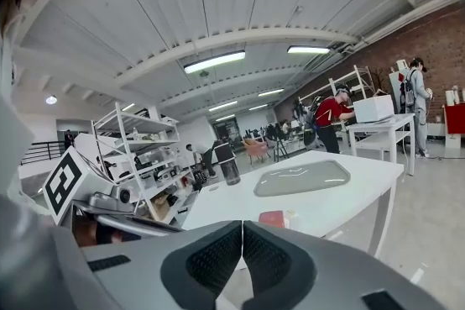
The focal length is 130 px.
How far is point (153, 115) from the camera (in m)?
3.02
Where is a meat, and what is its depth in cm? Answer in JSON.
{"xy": [273, 218], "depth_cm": 28.6}
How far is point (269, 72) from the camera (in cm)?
371.3
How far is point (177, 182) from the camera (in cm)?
331.0
